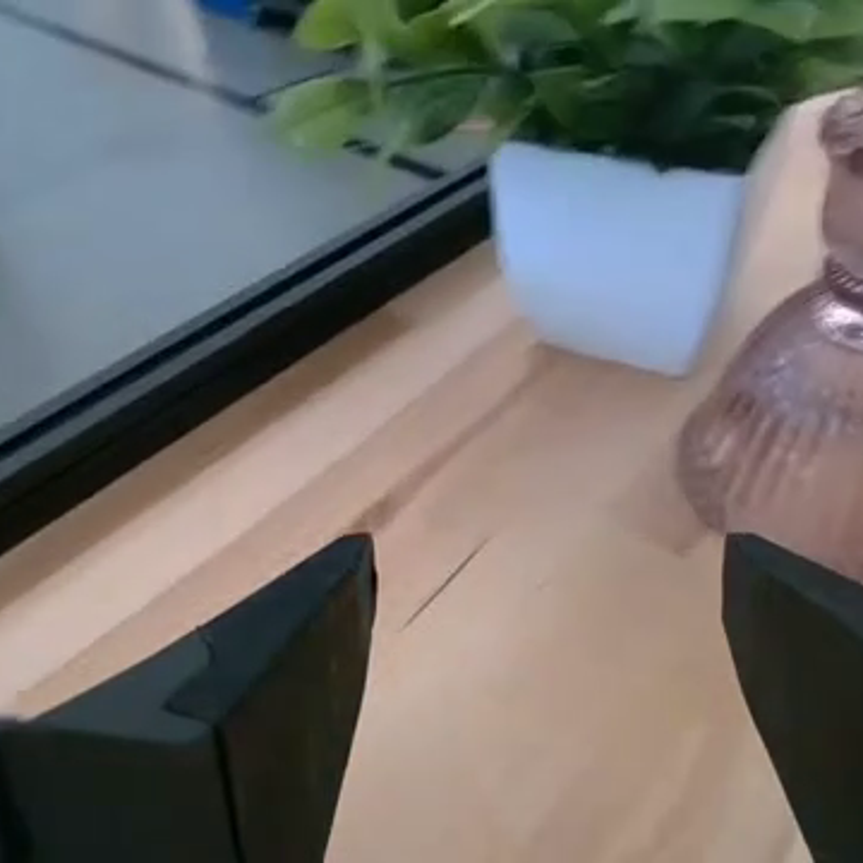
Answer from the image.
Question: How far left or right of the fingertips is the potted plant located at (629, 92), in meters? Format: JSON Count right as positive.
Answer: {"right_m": 0.020}

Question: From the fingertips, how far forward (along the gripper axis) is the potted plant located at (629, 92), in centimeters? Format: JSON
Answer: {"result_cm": 7.9}

